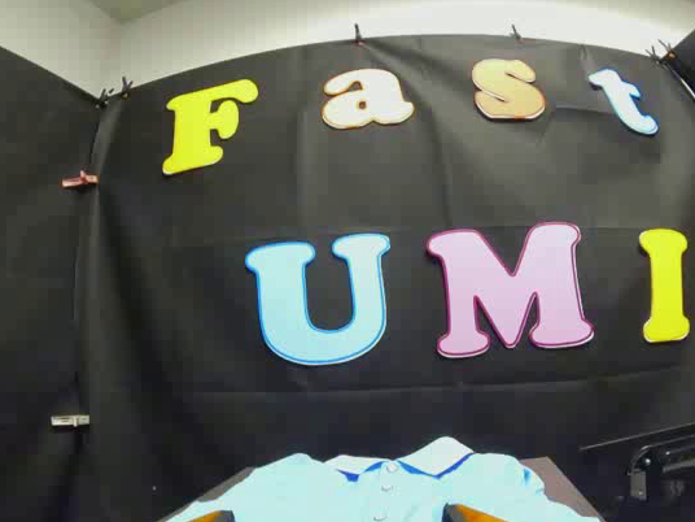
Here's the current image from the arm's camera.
- which nearer pixel (179, 86) or pixel (419, 478): pixel (419, 478)
- camera-to-pixel (179, 235) distance (millimetres): 1037
- pixel (317, 381) depth estimate (millimetres): 899
